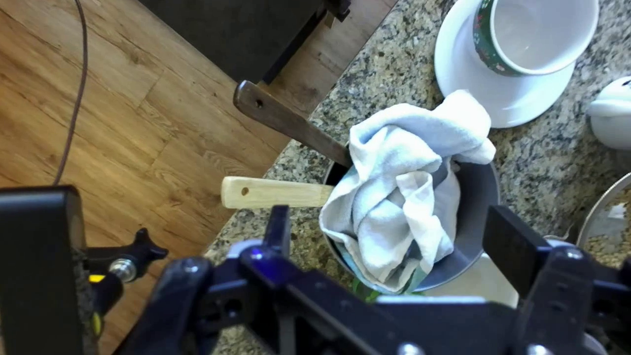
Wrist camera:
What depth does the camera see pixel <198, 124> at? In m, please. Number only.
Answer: 1.36
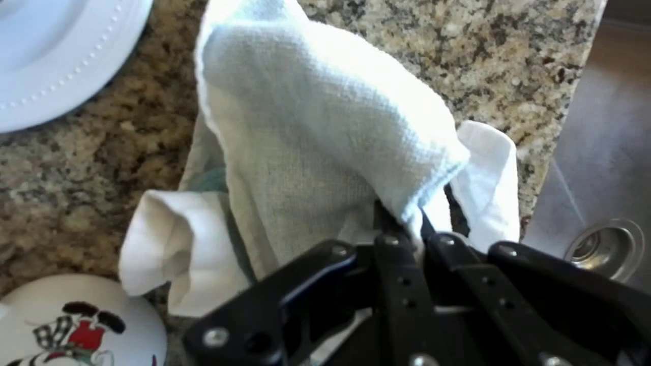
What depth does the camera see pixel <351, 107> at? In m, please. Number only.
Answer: 0.14
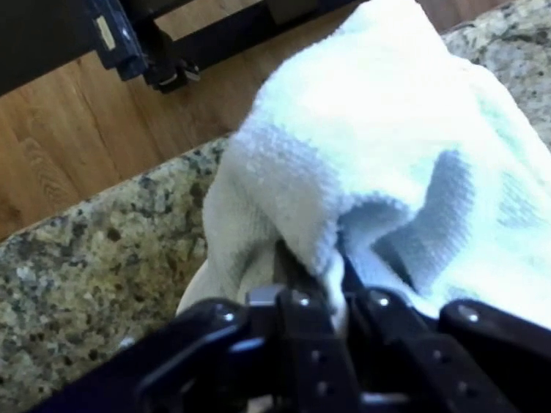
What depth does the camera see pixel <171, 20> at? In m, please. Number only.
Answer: 1.11
